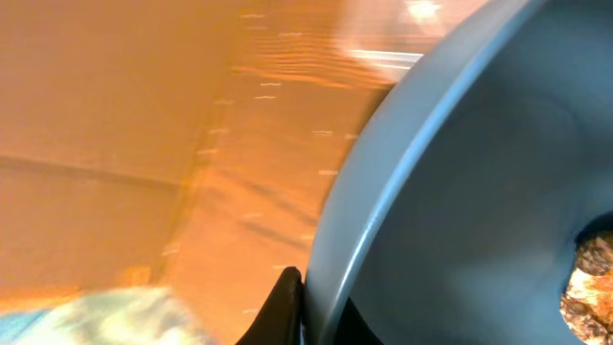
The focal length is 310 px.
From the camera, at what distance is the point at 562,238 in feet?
0.52

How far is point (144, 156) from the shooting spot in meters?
0.56

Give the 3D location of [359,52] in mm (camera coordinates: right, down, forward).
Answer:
(73, -175, 449)

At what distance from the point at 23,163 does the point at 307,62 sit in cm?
44.2

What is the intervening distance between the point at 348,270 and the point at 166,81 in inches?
22.70

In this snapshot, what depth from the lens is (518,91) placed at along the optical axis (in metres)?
0.13

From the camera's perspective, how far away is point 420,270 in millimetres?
140

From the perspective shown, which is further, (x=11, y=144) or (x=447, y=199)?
(x=11, y=144)

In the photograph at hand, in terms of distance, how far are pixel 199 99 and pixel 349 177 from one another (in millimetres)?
581

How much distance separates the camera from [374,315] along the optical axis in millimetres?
123

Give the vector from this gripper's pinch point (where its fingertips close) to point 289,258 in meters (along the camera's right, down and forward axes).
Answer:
(-0.027, 0.091, 0.360)

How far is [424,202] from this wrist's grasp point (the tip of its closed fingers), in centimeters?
6.6

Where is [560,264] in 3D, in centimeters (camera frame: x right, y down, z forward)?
(13.1, 4.8, 16.0)

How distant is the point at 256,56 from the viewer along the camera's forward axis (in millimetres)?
589

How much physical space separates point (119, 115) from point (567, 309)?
59.0cm

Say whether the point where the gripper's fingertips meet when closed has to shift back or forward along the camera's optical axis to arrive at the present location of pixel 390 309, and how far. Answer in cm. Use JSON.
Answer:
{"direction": "forward", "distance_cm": 3.5}

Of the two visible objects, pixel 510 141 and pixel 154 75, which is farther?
pixel 154 75

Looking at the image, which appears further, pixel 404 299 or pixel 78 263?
pixel 78 263

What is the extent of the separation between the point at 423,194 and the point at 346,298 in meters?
0.08

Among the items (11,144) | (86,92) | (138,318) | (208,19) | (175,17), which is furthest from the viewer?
(138,318)

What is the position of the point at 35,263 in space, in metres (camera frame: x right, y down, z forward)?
(-0.427, 0.141, 0.482)

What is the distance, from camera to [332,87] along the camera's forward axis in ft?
1.53

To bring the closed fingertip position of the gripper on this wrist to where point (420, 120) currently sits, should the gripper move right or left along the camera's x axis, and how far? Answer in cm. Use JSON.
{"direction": "right", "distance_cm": 2.5}

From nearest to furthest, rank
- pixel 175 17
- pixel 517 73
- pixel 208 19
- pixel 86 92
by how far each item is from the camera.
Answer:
pixel 517 73 → pixel 86 92 → pixel 175 17 → pixel 208 19

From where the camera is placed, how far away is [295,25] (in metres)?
0.54

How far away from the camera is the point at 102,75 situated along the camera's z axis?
0.47 meters

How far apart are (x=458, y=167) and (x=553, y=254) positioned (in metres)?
0.08
